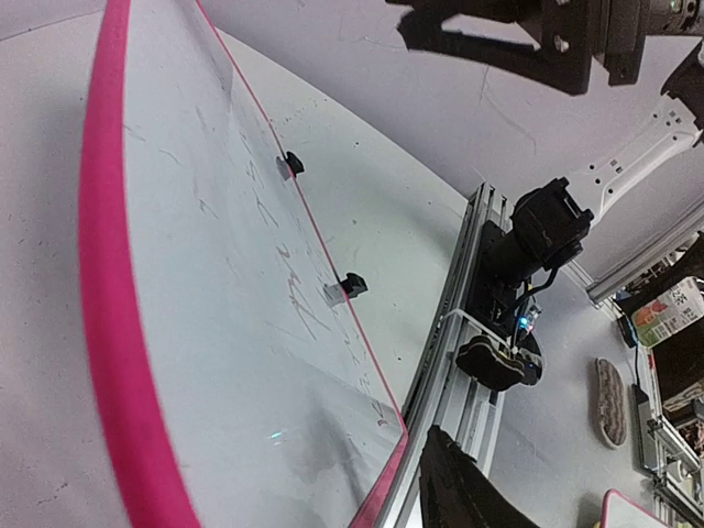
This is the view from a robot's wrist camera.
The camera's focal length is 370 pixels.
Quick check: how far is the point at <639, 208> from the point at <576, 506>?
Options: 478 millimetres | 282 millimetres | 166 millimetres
478 millimetres
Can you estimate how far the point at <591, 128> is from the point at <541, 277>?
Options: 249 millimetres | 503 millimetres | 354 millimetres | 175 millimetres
249 millimetres
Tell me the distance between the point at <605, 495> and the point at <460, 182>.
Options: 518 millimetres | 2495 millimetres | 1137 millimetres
518 millimetres
